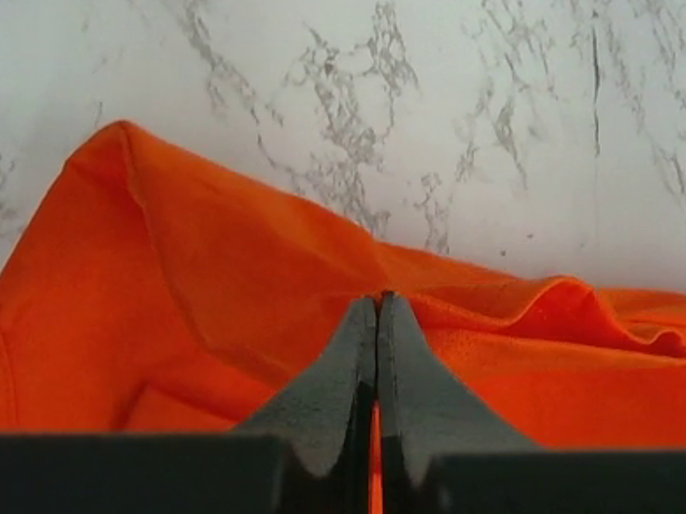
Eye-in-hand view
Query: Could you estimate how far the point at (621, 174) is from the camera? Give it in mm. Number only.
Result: 422
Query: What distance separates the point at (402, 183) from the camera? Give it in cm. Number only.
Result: 34.8
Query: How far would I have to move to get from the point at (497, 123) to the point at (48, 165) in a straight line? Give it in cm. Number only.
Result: 23.2
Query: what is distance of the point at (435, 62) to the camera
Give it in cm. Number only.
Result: 36.8
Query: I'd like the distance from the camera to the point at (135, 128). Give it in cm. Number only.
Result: 25.3
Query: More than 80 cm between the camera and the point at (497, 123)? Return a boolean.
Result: false
